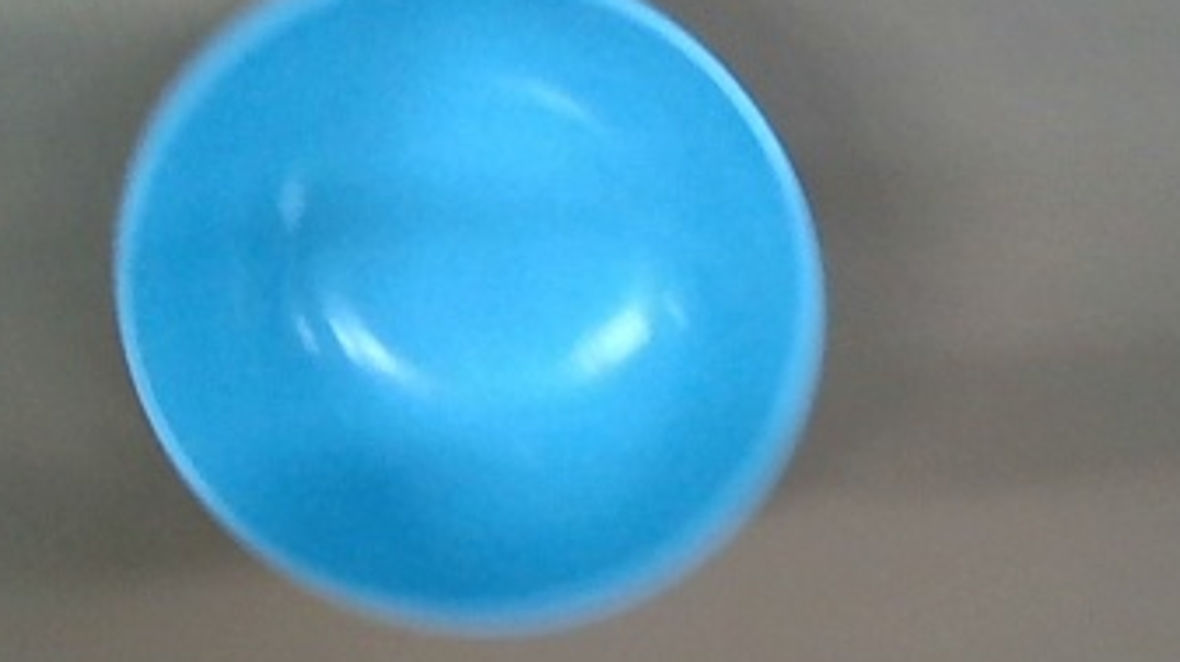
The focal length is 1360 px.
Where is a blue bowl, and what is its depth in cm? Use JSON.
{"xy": [467, 264], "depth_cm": 30.2}
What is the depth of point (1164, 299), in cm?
32.1
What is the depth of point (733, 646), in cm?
35.0
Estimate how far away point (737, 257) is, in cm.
28.1
